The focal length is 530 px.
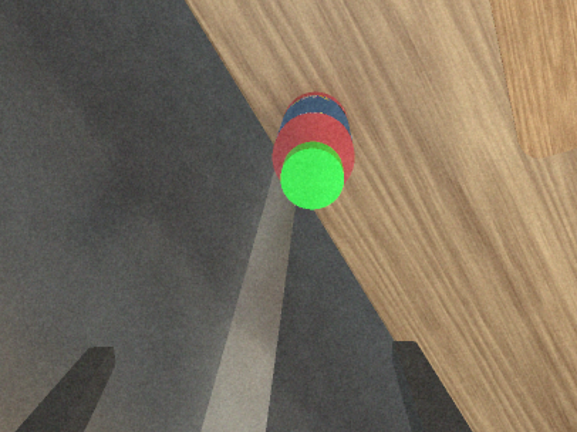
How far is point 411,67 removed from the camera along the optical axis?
342 millimetres

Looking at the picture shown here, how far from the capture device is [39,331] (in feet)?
1.137

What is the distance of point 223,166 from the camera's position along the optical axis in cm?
85.3

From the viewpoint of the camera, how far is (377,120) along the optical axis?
1.167 ft

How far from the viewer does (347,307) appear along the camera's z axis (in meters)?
1.150

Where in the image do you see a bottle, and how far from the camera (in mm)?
(313, 151), 244 mm

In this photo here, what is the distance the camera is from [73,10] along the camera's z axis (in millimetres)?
631

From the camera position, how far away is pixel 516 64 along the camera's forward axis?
0.336 metres

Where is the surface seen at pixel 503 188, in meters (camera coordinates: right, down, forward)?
(0.151, -0.019, 0.368)

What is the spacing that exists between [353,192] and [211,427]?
0.243 metres

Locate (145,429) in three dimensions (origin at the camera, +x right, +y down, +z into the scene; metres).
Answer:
(-0.106, 0.159, 0.391)

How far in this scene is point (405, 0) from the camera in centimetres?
32.7

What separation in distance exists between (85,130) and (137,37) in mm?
313
